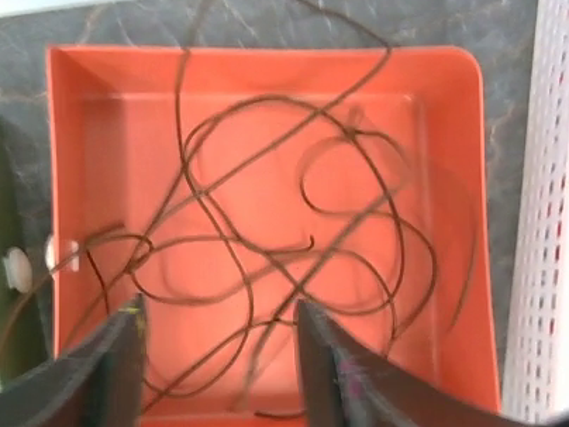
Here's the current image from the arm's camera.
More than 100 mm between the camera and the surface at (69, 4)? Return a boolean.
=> True
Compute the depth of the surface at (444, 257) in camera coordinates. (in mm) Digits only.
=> 302
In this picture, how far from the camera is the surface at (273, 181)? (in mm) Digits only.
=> 305
